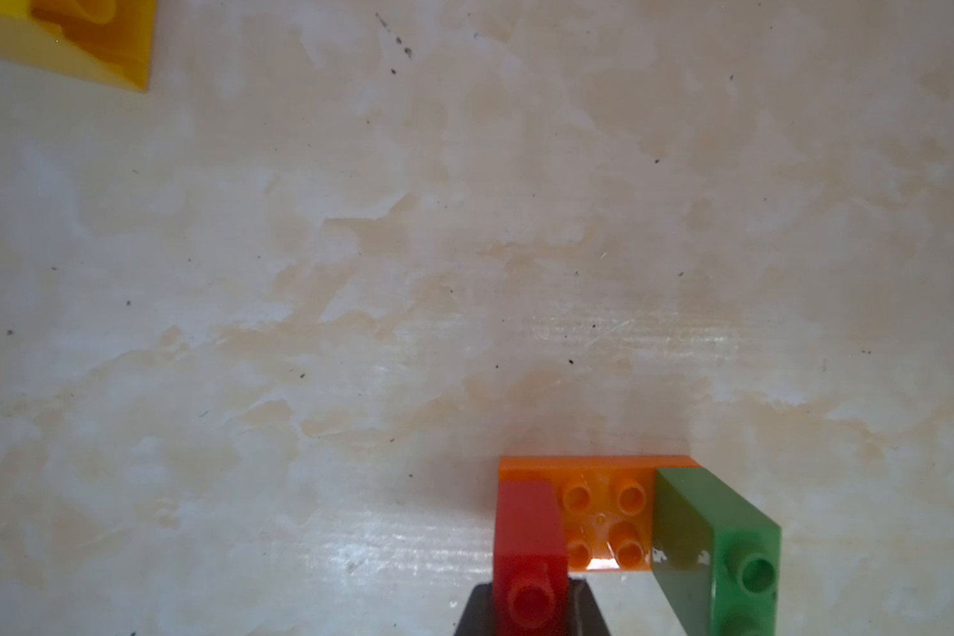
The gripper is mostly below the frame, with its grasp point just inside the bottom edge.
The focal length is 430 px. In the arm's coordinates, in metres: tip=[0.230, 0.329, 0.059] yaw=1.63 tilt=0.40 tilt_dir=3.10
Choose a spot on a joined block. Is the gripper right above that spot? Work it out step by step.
Joined block: at (528, 546)
Spot straight below the gripper: (521, 518)
Error right in the image ≈ -0.001 m
Error up in the image ≈ 0.020 m (measured parallel to the ground, though from here the point appears below the landing spot)
Image right, in the arm's axes = (cos(yaw), sin(yaw)) = (cos(1.63), sin(1.63)) = (-0.059, 0.998)
Image up, in the arm's axes = (-sin(yaw), cos(yaw)) = (-0.998, -0.059)
Move = error right * image right + error up * image up = -0.001 * (-0.059, 0.998) + 0.020 * (-0.998, -0.059) = (-0.020, -0.002) m
Goal = tip + move = (0.230, 0.329) + (-0.020, -0.002) = (0.210, 0.327) m
Distance to move = sqrt((-0.020)^2 + (-0.002)^2) = 0.02010 m
Lined up (within 0.02 m)? 0.02010 >= 0.02, so no
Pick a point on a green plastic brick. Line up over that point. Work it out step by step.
Green plastic brick: at (715, 536)
Spot straight below the gripper: (521, 518)
Error right in the image ≈ 0.041 m
Error up in the image ≈ 0.016 m (measured parallel to the ground, though from here the point appears below the landing spot)
Image right, in the arm's axes = (cos(yaw), sin(yaw)) = (cos(1.63), sin(1.63)) = (-0.059, 0.998)
Image up, in the arm's axes = (-sin(yaw), cos(yaw)) = (-0.998, -0.059)
Move = error right * image right + error up * image up = 0.041 * (-0.059, 0.998) + 0.016 * (-0.998, -0.059) = (-0.018, 0.040) m
Goal = tip + move = (0.230, 0.329) + (-0.018, 0.040) = (0.212, 0.369) m
Distance to move = sqrt((-0.018)^2 + 0.040^2) = 0.044 m
Already lined up (within 0.02 m)? 0.044 >= 0.02, so no
